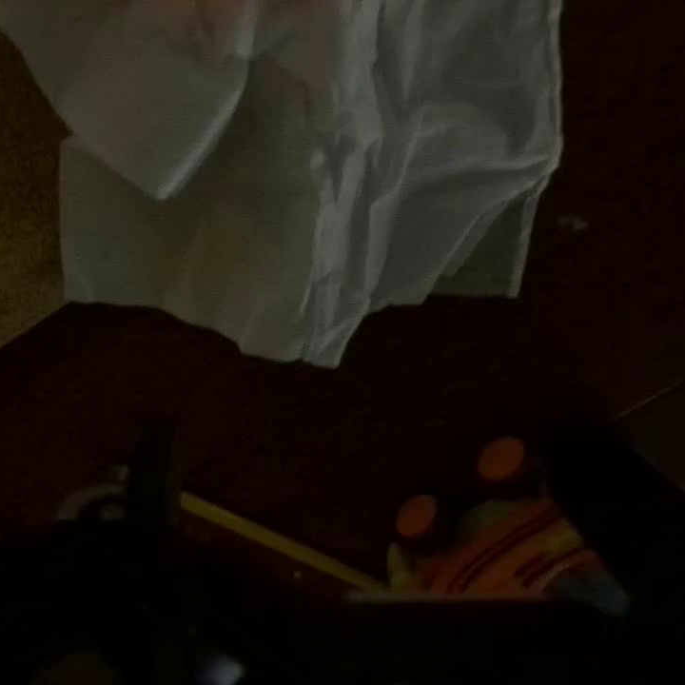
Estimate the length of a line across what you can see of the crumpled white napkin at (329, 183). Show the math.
Physical span ≈ 15.7 cm
Edge pixels: (60, 183), (547, 183)
Span in the image = 547 − 60 = 487 px
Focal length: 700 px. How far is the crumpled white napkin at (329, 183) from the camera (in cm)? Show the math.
Depth = focal length × physical span / span in the image = 700 × 15.7 / 487 = 22.6 cm
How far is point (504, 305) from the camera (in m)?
0.26
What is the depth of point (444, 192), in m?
0.23
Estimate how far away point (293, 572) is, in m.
0.33
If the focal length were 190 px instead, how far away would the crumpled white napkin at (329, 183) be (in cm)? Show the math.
Depth = focal length × physical span / span in the image = 190 × 15.7 / 487 = 6.1 cm
